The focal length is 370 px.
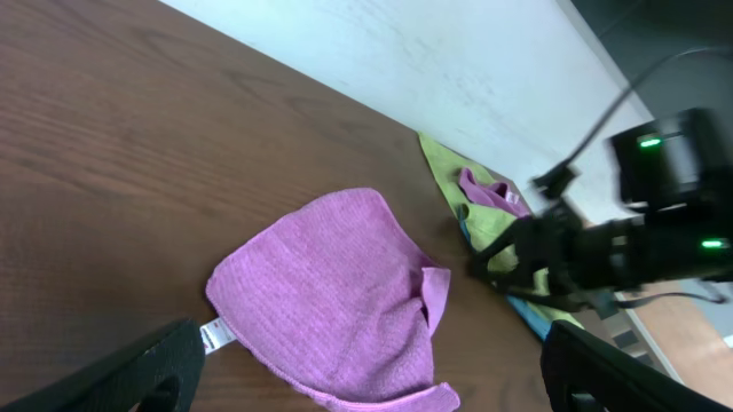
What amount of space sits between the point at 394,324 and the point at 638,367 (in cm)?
35.8

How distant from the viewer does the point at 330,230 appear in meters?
0.440

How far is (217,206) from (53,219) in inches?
4.90

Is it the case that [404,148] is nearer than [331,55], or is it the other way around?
[331,55]

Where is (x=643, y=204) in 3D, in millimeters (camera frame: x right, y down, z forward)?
(215, -2, 289)

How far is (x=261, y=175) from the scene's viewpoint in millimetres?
423

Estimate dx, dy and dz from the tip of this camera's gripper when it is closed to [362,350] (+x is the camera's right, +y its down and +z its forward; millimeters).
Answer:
(-6, 106, 265)

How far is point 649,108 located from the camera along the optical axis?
3.527 ft

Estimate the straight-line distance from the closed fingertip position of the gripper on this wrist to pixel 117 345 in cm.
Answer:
22.3

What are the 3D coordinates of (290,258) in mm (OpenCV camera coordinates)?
(-79, 51, 374)

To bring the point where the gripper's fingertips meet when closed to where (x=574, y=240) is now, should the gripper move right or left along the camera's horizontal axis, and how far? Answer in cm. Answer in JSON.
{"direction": "right", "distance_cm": 17.9}

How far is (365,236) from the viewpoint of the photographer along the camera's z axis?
0.478m

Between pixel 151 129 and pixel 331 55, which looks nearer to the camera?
pixel 151 129

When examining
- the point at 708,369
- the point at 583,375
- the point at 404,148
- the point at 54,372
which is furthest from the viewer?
the point at 708,369

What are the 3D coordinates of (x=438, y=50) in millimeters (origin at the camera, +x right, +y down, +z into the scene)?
(131, -298, 709)

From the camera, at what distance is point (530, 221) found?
0.337m

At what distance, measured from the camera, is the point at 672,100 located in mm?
1094

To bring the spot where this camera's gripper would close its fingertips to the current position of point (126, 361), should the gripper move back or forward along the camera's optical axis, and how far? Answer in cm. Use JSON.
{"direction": "back", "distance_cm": 2.7}

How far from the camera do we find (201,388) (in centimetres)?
25.4

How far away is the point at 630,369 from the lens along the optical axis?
0.221ft

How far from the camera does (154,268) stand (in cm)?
28.2

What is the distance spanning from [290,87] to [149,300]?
1.358 feet

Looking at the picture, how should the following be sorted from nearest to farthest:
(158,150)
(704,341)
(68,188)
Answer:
(68,188) → (158,150) → (704,341)

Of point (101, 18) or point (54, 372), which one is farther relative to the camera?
point (101, 18)

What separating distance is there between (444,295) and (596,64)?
0.713 m

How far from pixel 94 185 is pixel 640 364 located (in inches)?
13.75

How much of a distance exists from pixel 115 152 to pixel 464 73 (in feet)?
2.143
